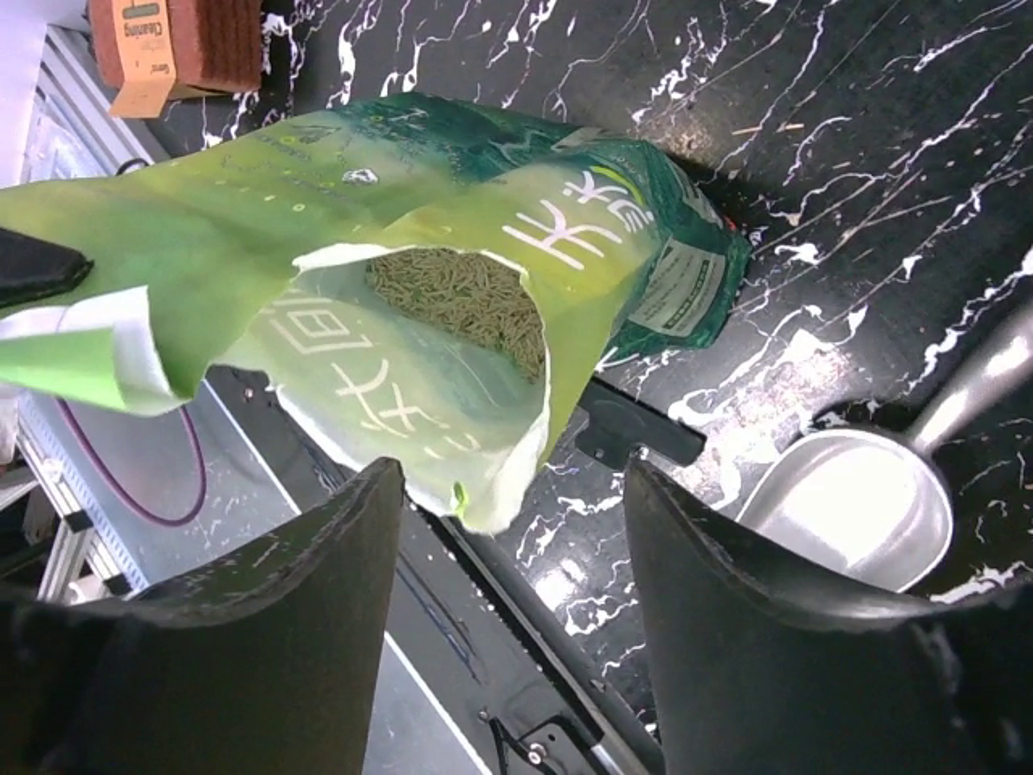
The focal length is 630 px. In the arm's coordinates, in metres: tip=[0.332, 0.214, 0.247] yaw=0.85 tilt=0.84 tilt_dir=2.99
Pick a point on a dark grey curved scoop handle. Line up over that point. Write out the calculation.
Dark grey curved scoop handle: at (998, 367)
Spot straight below the gripper: (743, 357)
Error right in the picture: about 0.115 m
Error up in the picture: about 0.002 m
Picture right, in the arm's axes = (cos(yaw), sin(yaw)) = (cos(0.85), sin(0.85)) = (0.660, 0.751)
Picture up, in the arm's axes = (-sin(yaw), cos(yaw)) = (-0.751, 0.660)
Move = error right * picture right + error up * picture up = 0.115 * (0.660, 0.751) + 0.002 * (-0.751, 0.660) = (0.074, 0.088) m
Target = tip + move = (0.332, 0.214) + (0.074, 0.088) = (0.406, 0.302) m
Distance to move = sqrt(0.074^2 + 0.088^2) = 0.115 m
Lined up before the move (within 0.02 m)? 0.115 >= 0.02, so no
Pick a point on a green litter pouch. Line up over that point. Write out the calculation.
Green litter pouch: at (231, 251)
Spot straight below the gripper: (743, 357)
Error right in the picture: about -0.095 m
Error up in the picture: about 0.054 m
Picture right, in the arm's axes = (cos(yaw), sin(yaw)) = (cos(0.85), sin(0.85)) = (0.660, 0.751)
Picture up, in the arm's axes = (-sin(yaw), cos(yaw)) = (-0.751, 0.660)
Move = error right * picture right + error up * picture up = -0.095 * (0.660, 0.751) + 0.054 * (-0.751, 0.660) = (-0.103, -0.036) m
Target = tip + move = (0.332, 0.214) + (-0.103, -0.036) = (0.229, 0.178) m
Distance to move = sqrt((-0.103)^2 + (-0.036)^2) = 0.109 m
Lined up before the move (within 0.02 m)? 0.109 >= 0.02, so no
